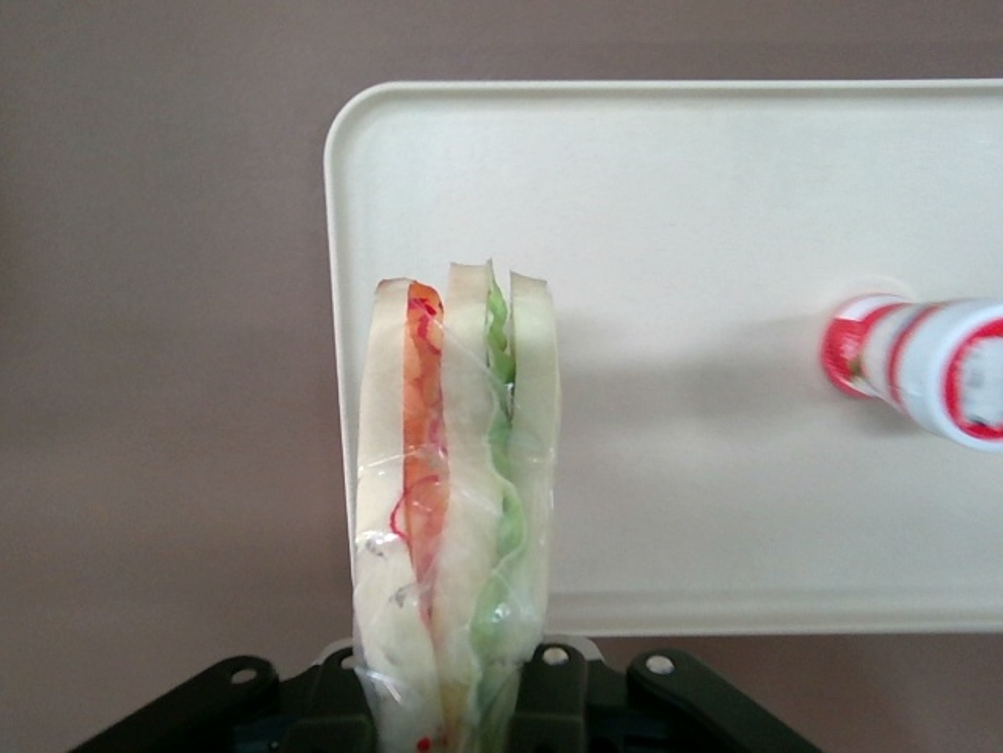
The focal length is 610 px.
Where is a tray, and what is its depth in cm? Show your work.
Pixel: (698, 220)
Endpoints: (663, 84), (665, 633)
Size in pixels = sqrt((665 - 663)**2 + (633 - 84)**2) = 549 px
Real size ~ 26.7 cm
Distance = focal length * real size / size in pixels = 610 * 26.7 / 549 = 29.7 cm
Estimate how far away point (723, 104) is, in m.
0.267
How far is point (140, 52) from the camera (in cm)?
26.6
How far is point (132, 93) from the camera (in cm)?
27.0
